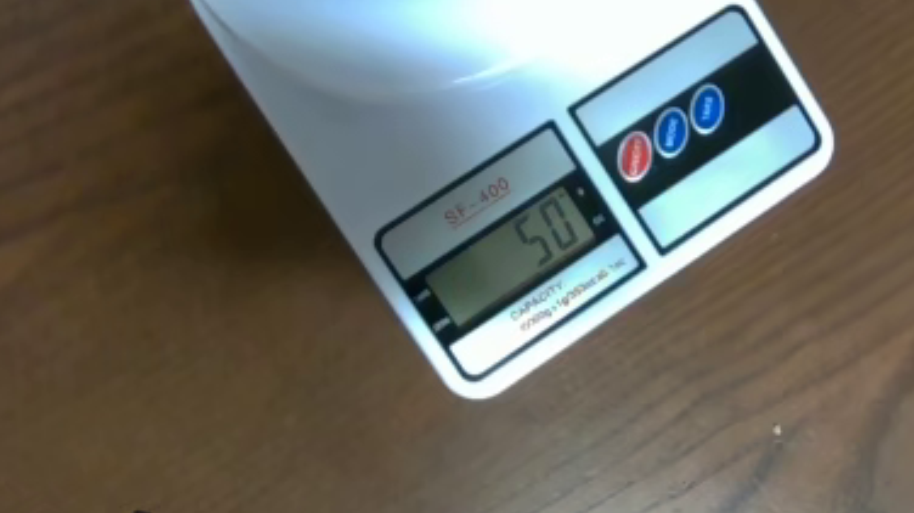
open gripper how much for the display? Roughly is fine.
Answer:
2 cm
Okay, and how long is the display? Roughly is fine.
Answer:
5 cm
Please report the distance between the lens and the display. Roughly is fine.
Answer:
25 cm
Checking: how far is the blue MODE button at (x=708, y=105) from my camera right now? Roughly is fine.
Answer:
26 cm
